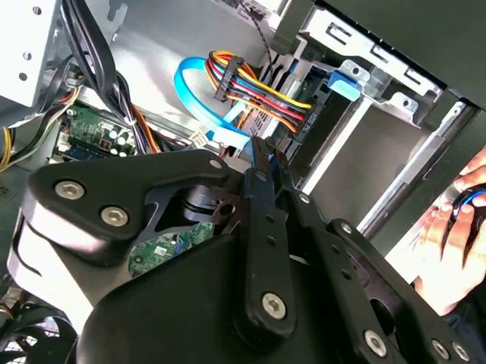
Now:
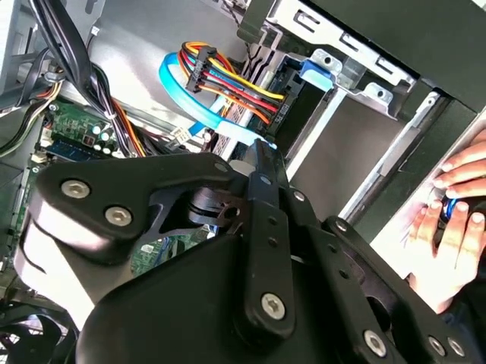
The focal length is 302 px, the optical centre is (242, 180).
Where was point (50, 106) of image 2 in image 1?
[68, 111]
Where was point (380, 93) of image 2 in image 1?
[406, 103]
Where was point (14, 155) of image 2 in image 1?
[31, 160]
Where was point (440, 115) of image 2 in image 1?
[466, 125]
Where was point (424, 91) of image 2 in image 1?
[451, 101]
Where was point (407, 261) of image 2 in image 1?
[416, 263]
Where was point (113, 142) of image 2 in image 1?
[129, 147]
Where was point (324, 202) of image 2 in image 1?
[344, 209]
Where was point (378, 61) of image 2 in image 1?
[407, 72]
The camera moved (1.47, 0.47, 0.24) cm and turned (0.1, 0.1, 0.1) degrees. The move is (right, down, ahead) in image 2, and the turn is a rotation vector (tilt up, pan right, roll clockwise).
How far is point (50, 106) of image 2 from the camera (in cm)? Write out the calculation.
Same point in image 1: (68, 111)
Lens distortion: small
With the camera's turn undone = (68, 111) rotated by (-0.1, -0.1, -0.1) degrees = (67, 112)
Parallax in x = 67 - 50 = 17 px
Pixels from centre = 67 - 242 = -175 px
Depth = (focal length × move right - pixels from centre × move ahead) / parallax = (302 × 1.47 - (-175) × 0.24) / 17 = (443.94 - (-42)) / 17 = 485.94 / 17 = 28.6 cm
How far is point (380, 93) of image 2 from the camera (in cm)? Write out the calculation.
Same point in image 1: (406, 103)
Lens distortion: small
With the camera's turn undone = (406, 103) rotated by (-0.1, -0.1, -0.1) degrees = (405, 103)
Parallax in x = 405 - 380 = 25 px
Pixels from centre = 405 - 242 = 163 px
Depth = (focal length × move right - pixels from centre × move ahead) / parallax = (302 × 1.47 - 163 × 0.24) / 25 = (443.94 - 39.12) / 25 = 404.82 / 25 = 16.2 cm
